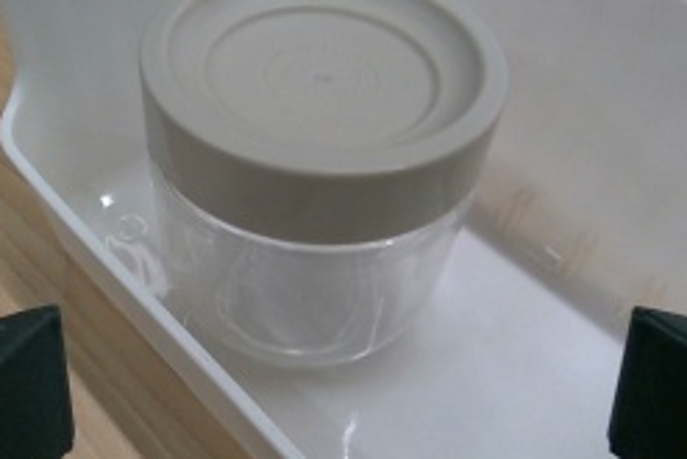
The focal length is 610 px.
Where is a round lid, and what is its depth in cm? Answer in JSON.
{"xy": [324, 76], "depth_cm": 13.4}
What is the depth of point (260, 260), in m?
0.13
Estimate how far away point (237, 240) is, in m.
0.13
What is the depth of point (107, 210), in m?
0.22
